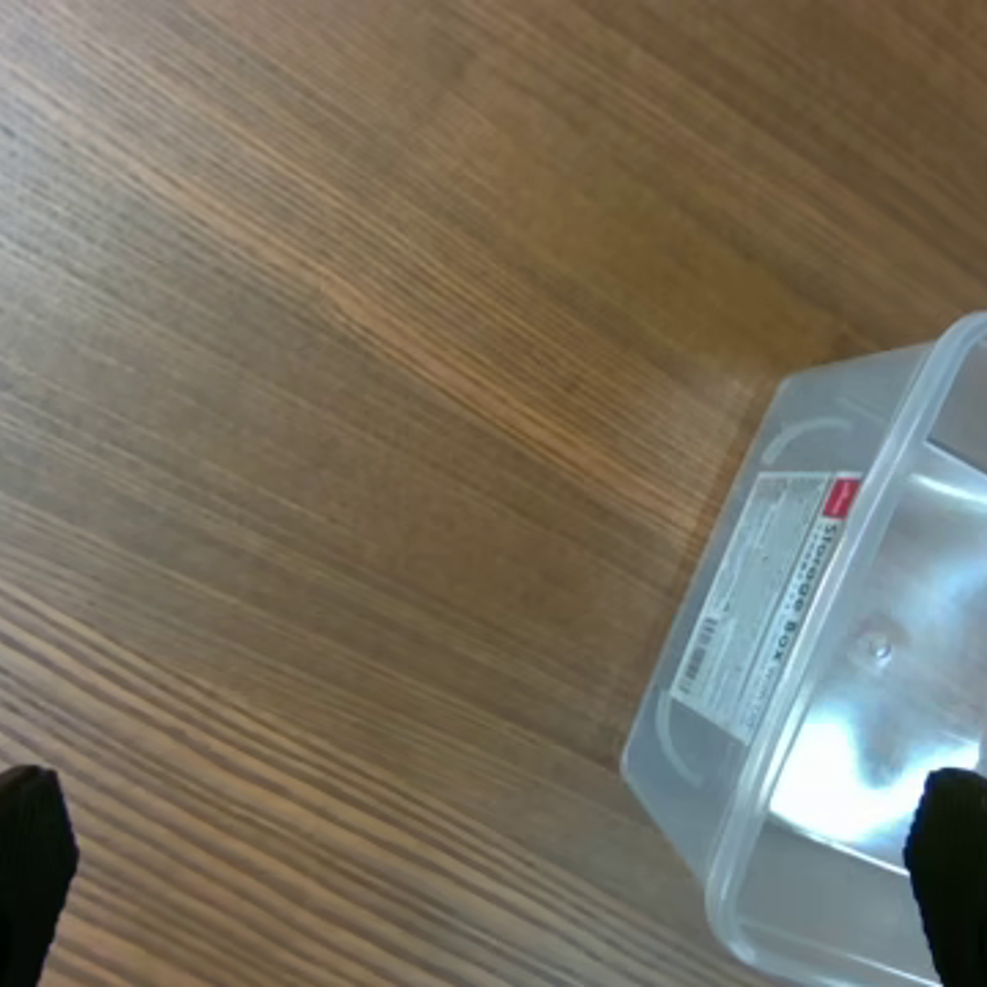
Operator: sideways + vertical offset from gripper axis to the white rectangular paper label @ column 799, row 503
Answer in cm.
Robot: Shift 9.0 cm to the right and 4.6 cm down.
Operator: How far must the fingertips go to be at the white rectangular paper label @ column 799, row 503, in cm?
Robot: I'd put it at 19.5 cm.
